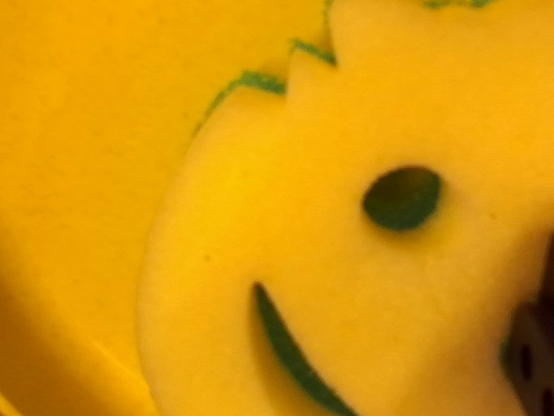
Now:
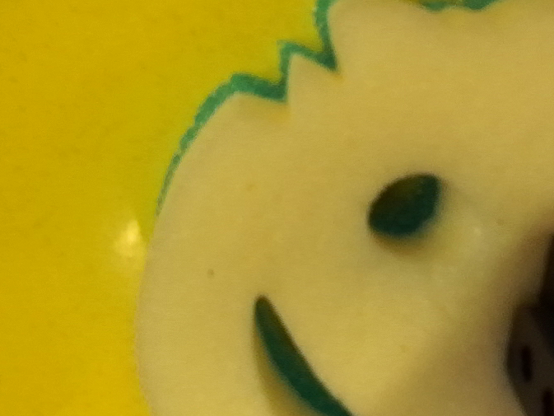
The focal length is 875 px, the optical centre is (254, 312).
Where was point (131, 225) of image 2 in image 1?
hidden
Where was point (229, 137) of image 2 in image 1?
moved
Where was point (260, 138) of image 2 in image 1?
moved
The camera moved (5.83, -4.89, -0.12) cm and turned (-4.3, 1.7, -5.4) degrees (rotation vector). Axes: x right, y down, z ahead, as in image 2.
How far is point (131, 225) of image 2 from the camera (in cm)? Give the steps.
In image 1: hidden, so can't triangulate
Depth by eye ≈ 17.8 cm
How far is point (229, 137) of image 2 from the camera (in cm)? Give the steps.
In image 1: it moved, so can't triangulate
Depth by eye ≈ 13.7 cm
